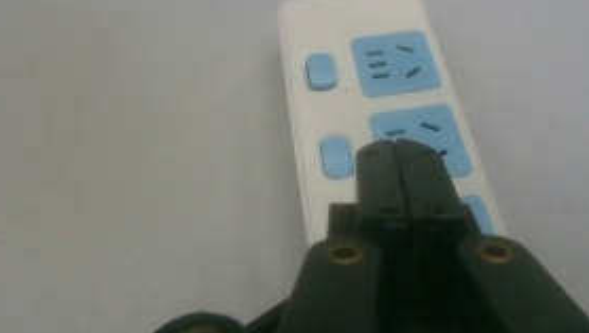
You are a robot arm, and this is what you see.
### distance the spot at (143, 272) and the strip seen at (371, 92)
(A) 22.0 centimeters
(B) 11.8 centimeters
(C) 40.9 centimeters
(B)

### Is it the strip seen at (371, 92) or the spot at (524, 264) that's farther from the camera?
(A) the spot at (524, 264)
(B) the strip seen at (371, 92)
(B)

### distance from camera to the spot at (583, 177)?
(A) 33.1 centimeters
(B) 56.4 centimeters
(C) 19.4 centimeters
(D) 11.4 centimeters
(C)

